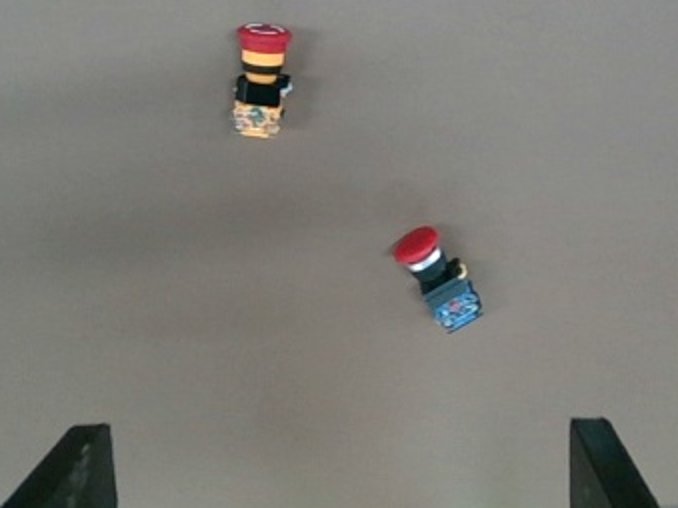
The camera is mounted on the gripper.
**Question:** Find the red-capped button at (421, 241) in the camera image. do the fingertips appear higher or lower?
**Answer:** Lower.

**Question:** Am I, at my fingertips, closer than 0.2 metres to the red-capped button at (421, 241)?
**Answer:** No.

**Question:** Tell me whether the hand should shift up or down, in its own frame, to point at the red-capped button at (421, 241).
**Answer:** Down.

